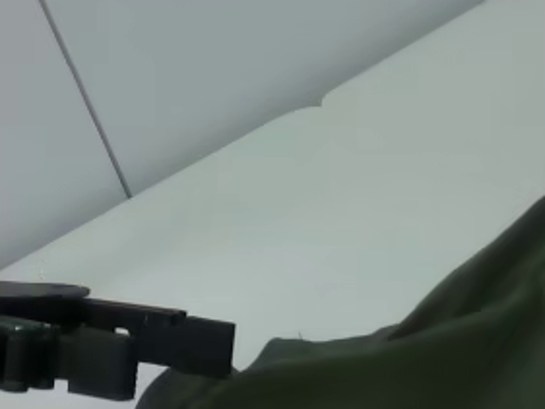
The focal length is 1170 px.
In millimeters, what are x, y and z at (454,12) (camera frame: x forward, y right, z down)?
(1007, 156, -165)

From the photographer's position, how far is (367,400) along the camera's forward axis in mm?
511

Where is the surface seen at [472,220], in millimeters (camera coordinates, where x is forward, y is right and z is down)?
(649, 110, 8)

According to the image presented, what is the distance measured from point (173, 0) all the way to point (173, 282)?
261mm

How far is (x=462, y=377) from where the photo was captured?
50.5cm

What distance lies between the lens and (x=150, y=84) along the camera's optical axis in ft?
2.938

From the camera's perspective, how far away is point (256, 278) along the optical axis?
2.246 feet

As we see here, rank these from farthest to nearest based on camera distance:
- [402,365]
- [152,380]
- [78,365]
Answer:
1. [152,380]
2. [402,365]
3. [78,365]

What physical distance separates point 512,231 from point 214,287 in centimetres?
18.9

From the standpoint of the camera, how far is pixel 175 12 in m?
0.890

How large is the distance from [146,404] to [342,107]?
14.45 inches

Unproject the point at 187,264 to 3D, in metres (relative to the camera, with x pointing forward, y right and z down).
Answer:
(0.740, -0.054, 0.038)

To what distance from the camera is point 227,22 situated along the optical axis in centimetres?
91.3

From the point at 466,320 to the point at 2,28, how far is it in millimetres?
443

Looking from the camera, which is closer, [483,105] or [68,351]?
[68,351]

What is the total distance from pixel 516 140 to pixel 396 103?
15.1cm

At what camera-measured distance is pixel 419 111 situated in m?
0.826

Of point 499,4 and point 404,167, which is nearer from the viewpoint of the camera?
point 404,167

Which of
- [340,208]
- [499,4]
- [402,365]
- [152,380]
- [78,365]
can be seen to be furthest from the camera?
[499,4]

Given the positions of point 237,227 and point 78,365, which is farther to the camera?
point 237,227

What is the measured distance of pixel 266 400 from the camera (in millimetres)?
518

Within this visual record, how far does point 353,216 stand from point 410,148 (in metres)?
0.085

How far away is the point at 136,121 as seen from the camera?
0.898 m
